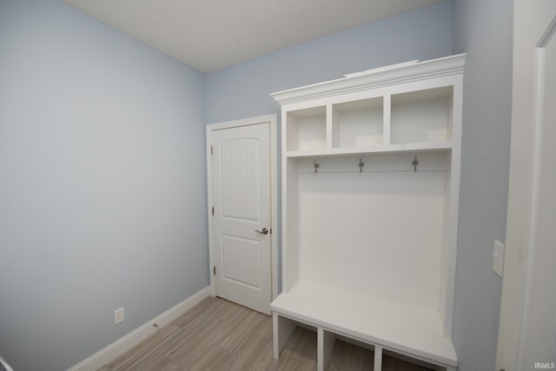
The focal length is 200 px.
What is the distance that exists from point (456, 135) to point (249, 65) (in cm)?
195

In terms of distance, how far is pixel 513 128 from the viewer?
0.63 metres

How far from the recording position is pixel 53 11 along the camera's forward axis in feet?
4.52

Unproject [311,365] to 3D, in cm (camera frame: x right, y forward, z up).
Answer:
(26, 160, -142)

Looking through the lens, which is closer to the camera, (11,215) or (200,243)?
(11,215)

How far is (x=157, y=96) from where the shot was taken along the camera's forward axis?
2.01 meters

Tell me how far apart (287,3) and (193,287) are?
2.88m

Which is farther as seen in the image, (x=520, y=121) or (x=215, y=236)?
(x=215, y=236)

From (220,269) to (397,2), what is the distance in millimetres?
3026

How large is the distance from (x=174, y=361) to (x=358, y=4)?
3102 millimetres

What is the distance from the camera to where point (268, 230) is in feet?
7.10

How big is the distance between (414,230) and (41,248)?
2614mm

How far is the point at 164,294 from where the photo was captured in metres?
2.10

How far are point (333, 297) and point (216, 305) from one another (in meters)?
1.47

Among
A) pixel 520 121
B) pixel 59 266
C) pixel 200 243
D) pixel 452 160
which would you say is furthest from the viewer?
pixel 200 243

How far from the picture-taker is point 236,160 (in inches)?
91.2

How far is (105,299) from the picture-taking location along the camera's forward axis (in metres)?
1.67

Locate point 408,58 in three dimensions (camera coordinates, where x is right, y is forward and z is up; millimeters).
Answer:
(1004, 1562, 974)

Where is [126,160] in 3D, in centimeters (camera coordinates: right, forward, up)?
(-133, 179, 22)

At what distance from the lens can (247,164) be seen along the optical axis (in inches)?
88.6

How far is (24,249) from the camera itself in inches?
50.8

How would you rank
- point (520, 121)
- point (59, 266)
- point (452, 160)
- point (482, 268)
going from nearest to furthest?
point (520, 121), point (482, 268), point (452, 160), point (59, 266)

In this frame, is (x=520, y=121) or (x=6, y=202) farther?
(x=6, y=202)
